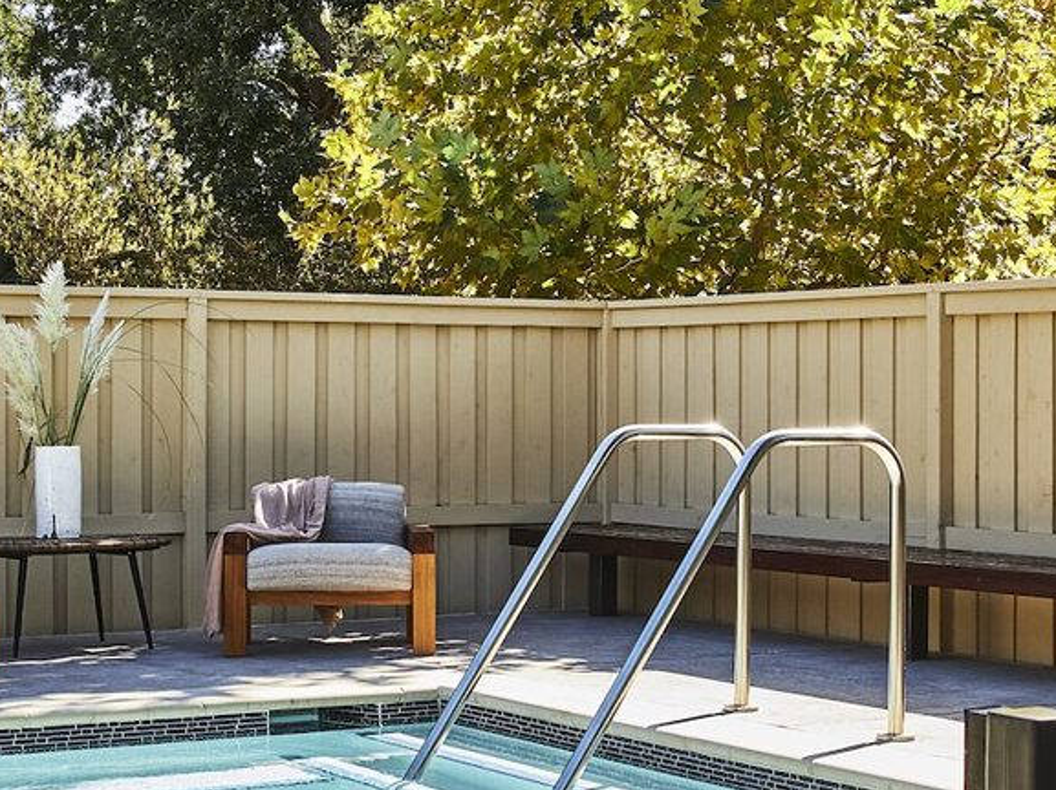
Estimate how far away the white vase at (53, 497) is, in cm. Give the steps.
Edges: (56, 444), (58, 539)
True size ~ 35.1 cm
Size in pixels = sqrt((58 - 56)**2 + (539 - 444)**2) = 95 px
Focal length ~ 2280 px
Depth = focal length * true size / size in pixels = 2280 * 35.1 / 95 = 842.4 cm
